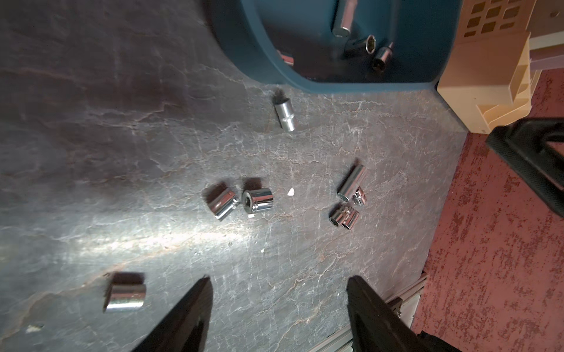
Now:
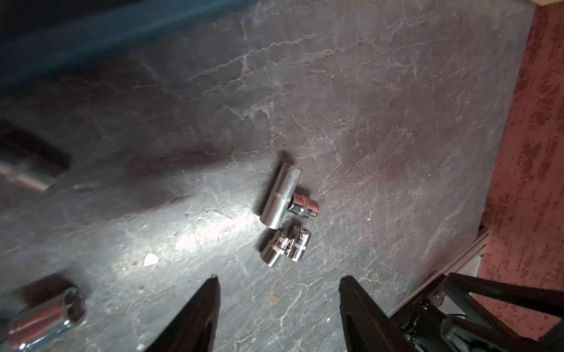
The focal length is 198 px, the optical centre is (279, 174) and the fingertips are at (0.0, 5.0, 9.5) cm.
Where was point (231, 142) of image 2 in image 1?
[342, 142]
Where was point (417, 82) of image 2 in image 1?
[415, 149]
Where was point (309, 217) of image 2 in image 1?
[359, 204]
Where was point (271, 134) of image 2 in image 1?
[356, 146]
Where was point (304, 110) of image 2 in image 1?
[371, 140]
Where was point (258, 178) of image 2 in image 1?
[343, 168]
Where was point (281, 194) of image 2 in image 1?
[357, 181]
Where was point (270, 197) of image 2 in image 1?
[347, 182]
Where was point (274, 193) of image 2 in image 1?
[351, 179]
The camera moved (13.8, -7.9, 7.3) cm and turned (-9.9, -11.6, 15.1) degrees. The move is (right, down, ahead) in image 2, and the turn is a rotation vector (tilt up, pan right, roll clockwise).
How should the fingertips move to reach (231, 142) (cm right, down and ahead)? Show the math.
Same point in image 1: (342, 142)
Lens distortion: small
With the camera's turn undone = (342, 142) rotated by (9.9, 11.6, -15.1) degrees = (377, 77)
Disparity in x = 377 - 231 = 146 px
Pixels from centre = 377 - 279 = 98 px
Depth = (focal length * move right - pixels from centre * move ahead) / disparity = (198 * 13.8 - 98 * 7.3) / 146 = (2732.4 - 715.4) / 146 = 2017 / 146 = 13.8 cm
Right of the camera = (x - centre x) * depth / focal length = (231 - 279) * 13.8 / 198 = -3.3 cm
Down from the camera = (y - centre y) * depth / focal length = (142 - 174) * 13.8 / 198 = -2.2 cm
Offset = (right, down, depth) - fingertips = (-3.3, -2.2, 13.8) - (0.0, 5.0, 9.5) = (-3.3, -7.2, 4.3) cm
Would closing now pinch that exact spot? no
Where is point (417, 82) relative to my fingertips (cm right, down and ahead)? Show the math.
Same point in image 1: (415, 149)
Lens distortion: small
With the camera's turn undone = (415, 149) rotated by (9.9, 11.6, -15.1) degrees = (476, 55)
Disparity in x = 476 - 417 = 59 px
Pixels from centre = 476 - 279 = 197 px
Depth = (focal length * move right - pixels from centre * move ahead) / disparity = (198 * 13.8 - 197 * 7.3) / 59 = (2732.4 - 1438.1) / 59 = 1294.3 / 59 = 21.9 cm
Right of the camera ~ 15.3 cm
Down from the camera ~ -9.6 cm
Offset = (right, down, depth) - fingertips = (15.3, -9.6, 21.9) - (0.0, 5.0, 9.5) = (15.3, -14.6, 12.4) cm
Would closing now pinch that exact spot? no
